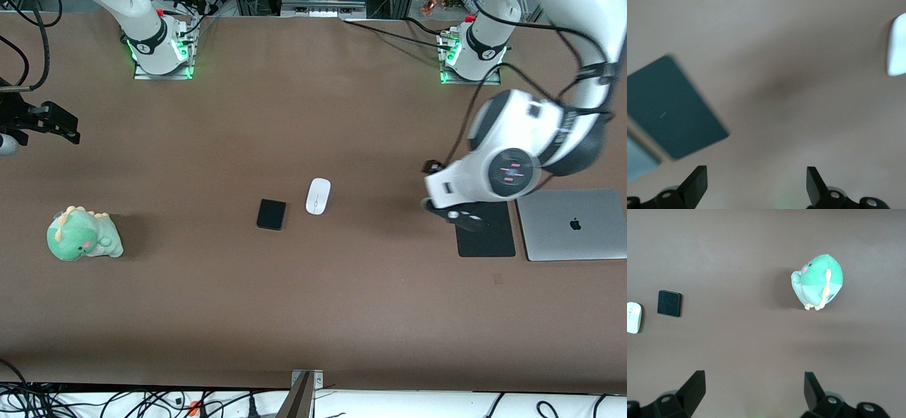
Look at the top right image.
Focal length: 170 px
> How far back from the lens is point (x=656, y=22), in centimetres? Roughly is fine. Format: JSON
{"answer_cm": 28}
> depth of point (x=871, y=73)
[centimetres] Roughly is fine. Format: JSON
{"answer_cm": 34}
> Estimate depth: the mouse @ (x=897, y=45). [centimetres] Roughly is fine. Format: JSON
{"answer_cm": 31}
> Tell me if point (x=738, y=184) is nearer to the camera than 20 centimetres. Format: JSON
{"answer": false}
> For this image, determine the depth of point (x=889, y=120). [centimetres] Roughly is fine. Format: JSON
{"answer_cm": 40}
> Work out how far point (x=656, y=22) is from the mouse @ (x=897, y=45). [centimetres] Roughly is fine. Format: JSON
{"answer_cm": 43}
